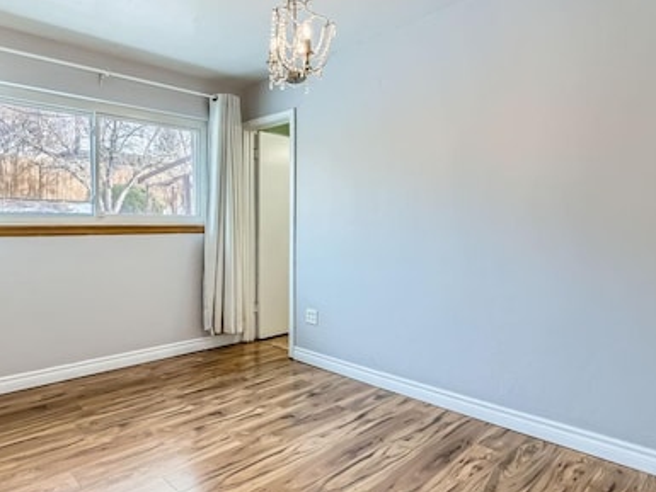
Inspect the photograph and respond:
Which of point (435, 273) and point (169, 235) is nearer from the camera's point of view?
point (435, 273)

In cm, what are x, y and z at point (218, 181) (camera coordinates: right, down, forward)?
(-99, -58, 381)

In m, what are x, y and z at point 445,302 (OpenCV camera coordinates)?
(0.70, 0.34, 2.93)

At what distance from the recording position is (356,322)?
3388 millimetres

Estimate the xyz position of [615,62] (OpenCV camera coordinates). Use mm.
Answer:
(1336, -884, 2317)

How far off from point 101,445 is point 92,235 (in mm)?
1590

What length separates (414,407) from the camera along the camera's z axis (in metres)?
2.95

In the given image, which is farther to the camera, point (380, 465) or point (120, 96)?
point (120, 96)

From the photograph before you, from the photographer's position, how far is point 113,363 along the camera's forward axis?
3284 mm

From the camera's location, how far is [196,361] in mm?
3619

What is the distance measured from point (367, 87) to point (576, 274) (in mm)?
1781

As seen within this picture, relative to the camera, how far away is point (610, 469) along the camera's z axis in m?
2.35

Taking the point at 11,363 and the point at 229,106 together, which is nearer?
the point at 11,363

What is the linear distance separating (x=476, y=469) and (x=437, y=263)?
1.17 m

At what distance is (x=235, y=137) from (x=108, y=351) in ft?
6.99

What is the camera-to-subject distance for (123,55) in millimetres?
3195

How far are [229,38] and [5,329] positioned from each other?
8.34ft

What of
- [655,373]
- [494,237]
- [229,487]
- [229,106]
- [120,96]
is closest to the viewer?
[229,487]

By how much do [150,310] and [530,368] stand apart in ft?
8.89

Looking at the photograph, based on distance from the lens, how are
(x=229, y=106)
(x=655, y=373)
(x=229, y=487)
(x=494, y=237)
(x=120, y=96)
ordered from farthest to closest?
(x=229, y=106)
(x=120, y=96)
(x=494, y=237)
(x=655, y=373)
(x=229, y=487)

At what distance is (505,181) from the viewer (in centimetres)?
268

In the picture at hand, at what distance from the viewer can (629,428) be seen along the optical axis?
2376 millimetres

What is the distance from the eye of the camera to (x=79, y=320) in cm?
308
